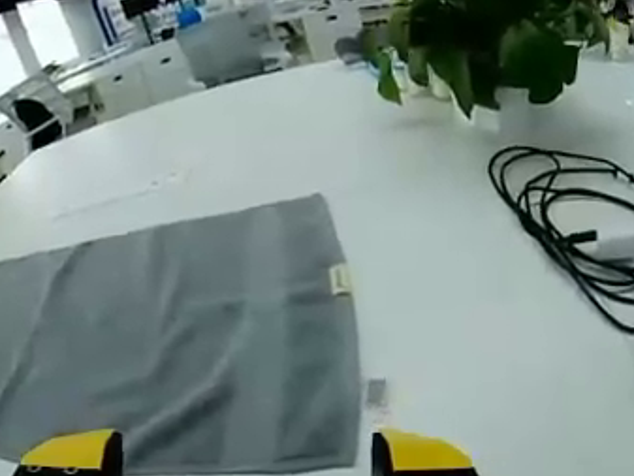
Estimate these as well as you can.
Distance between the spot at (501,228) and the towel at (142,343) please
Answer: Best guess: 15.3 in.
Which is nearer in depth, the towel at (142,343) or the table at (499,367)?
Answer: The table is the nearer one.
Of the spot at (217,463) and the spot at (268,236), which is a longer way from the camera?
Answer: The spot at (268,236).
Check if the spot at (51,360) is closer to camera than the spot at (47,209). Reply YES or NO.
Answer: YES.
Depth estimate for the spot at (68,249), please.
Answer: About 20.3 in.
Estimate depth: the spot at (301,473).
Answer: 9.3 in.
